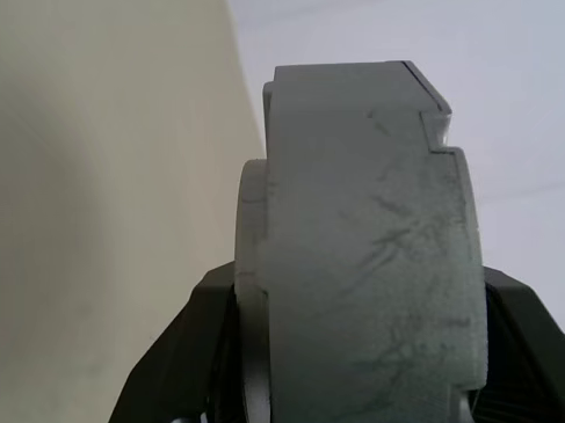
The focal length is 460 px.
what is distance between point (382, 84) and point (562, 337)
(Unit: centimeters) ~5.4 cm
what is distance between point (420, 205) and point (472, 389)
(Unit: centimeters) ~2.8 cm
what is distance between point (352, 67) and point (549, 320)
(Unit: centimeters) ~6.2 cm
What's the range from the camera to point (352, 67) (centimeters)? About 9.7 cm.
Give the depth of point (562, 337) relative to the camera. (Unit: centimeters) Roughly 6.4 cm.
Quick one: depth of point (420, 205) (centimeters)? Roughly 6.8 cm from the viewpoint.
